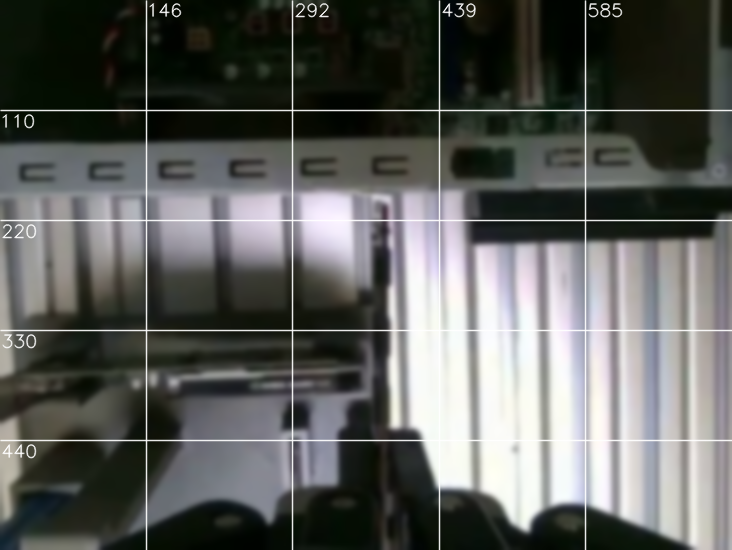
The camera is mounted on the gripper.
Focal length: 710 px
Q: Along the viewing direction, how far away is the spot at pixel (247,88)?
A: Looks like 23.1 centimetres.
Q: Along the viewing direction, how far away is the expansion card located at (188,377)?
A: I'd estimate 31.7 centimetres.
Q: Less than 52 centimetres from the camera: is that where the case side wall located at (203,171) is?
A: Yes.
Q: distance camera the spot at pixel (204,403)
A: Somewhere near 39.3 centimetres.
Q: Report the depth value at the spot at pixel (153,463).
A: That's 34.9 centimetres.
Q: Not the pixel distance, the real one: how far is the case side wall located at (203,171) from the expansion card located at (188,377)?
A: Approximately 13.1 centimetres.
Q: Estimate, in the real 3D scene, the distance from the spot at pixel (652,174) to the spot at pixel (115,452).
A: Best guess: 28.5 centimetres.
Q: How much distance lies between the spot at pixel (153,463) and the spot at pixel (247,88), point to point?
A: Looks like 20.5 centimetres.
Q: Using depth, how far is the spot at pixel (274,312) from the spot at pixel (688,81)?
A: Estimated: 23.5 centimetres.
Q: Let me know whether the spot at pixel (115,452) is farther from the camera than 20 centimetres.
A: Yes.
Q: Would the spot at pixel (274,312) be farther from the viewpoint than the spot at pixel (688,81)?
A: Yes.
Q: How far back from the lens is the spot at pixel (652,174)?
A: Maybe 22.1 centimetres.
